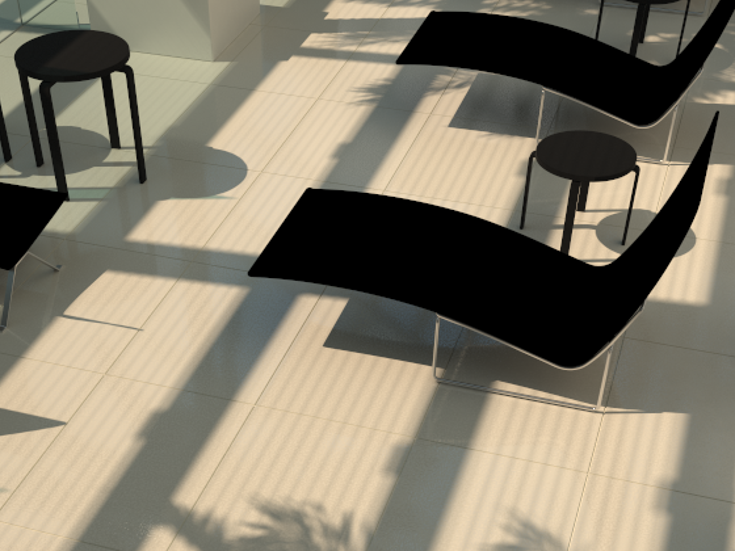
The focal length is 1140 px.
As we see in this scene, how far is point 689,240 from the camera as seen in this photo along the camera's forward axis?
7.03 m

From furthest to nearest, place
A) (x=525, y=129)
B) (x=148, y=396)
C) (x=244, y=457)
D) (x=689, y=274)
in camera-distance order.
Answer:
(x=525, y=129) → (x=689, y=274) → (x=148, y=396) → (x=244, y=457)

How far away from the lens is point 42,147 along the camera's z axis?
7957 millimetres

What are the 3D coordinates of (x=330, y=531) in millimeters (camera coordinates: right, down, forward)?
(-158, 1097, 4896)

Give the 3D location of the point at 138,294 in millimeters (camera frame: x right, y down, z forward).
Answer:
(-1273, 102, 6473)

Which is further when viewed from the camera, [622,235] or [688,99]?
[688,99]

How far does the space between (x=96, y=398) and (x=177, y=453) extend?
615 millimetres

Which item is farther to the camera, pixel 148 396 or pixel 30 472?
pixel 148 396

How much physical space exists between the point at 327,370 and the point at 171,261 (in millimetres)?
1388

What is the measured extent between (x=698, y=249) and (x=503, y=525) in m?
2.67

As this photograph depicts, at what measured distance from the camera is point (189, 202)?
7354mm

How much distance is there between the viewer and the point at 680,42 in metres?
9.08

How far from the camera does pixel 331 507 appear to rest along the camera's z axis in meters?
5.03

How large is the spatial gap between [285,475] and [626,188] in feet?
11.1

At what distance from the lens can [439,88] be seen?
28.8ft

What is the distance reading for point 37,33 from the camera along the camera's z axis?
378 inches

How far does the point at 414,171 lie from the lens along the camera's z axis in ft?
25.3

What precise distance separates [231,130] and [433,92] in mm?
1516

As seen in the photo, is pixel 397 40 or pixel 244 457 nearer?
pixel 244 457

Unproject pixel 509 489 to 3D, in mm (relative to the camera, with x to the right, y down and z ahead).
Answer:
(650, 955, 5153)

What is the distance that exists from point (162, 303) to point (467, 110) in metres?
3.03

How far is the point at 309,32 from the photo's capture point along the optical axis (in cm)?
964

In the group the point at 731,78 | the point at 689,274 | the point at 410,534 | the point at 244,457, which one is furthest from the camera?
the point at 731,78
